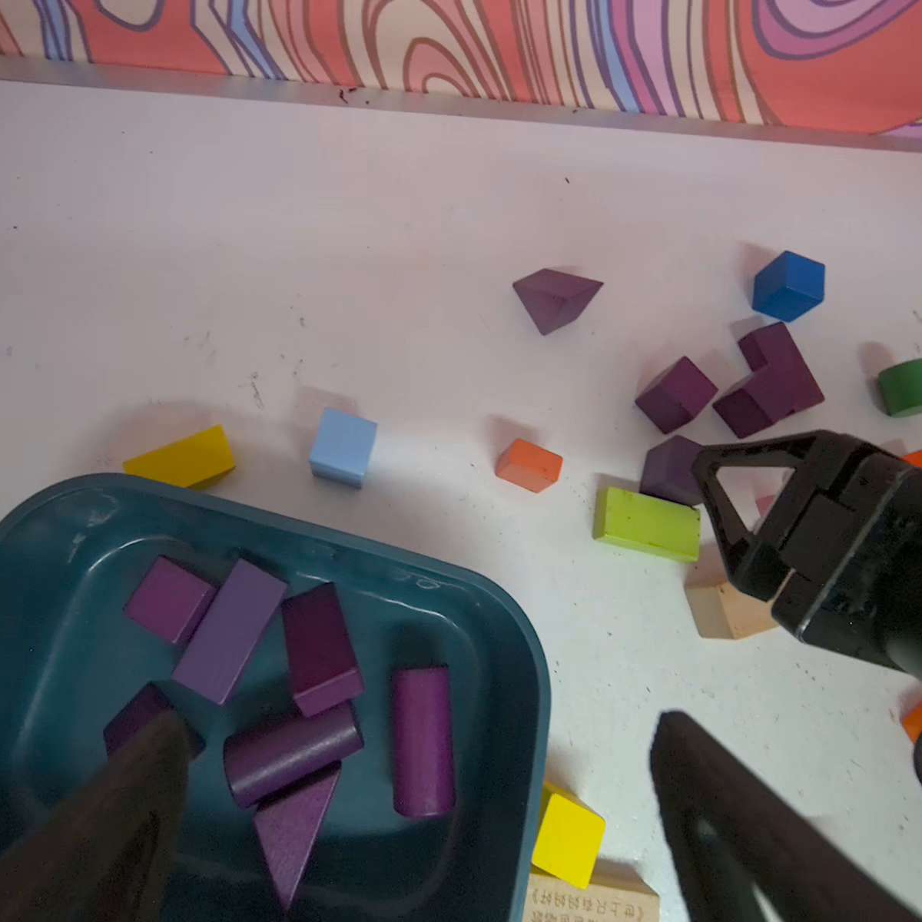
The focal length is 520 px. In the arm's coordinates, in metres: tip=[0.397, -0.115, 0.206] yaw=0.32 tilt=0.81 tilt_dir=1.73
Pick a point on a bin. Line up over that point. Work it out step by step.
Bin: at (38, 678)
Spot straight below the gripper: (364, 682)
Gap right in the image: about -0.152 m
Gap up in the image: about 0.002 m
Image right, in the arm's axes = (cos(yaw), sin(yaw)) = (cos(0.32), sin(0.32)) = (0.949, 0.315)
Image up, in the arm's axes = (-sin(yaw), cos(yaw)) = (-0.315, 0.949)
Move = gap right * image right + gap up * image up = -0.152 * (0.949, 0.315) + 0.002 * (-0.315, 0.949) = (-0.145, -0.046) m
Target = tip + move = (0.397, -0.115) + (-0.145, -0.046) = (0.252, -0.161) m
Length of the move = sqrt((-0.145)^2 + (-0.046)^2) = 0.152 m
Lined up already (within 0.02 m)? 0.152 >= 0.02, so no
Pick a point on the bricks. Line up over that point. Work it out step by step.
Bricks: at (322, 647)
Spot straight below the gripper: (364, 682)
Gap right in the image: about -0.019 m
Gap up in the image: about 0.015 m
Image right, in the arm's axes = (cos(yaw), sin(yaw)) = (cos(0.32), sin(0.32)) = (0.949, 0.315)
Image up, in the arm's axes = (-sin(yaw), cos(yaw)) = (-0.315, 0.949)
Move = gap right * image right + gap up * image up = -0.019 * (0.949, 0.315) + 0.015 * (-0.315, 0.949) = (-0.023, 0.008) m
Target = tip + move = (0.397, -0.115) + (-0.023, 0.008) = (0.374, -0.107) m
Length of the move = sqrt((-0.023)^2 + 0.008^2) = 0.024 m
Lined up already (within 0.02 m)? 0.024 >= 0.02, so no
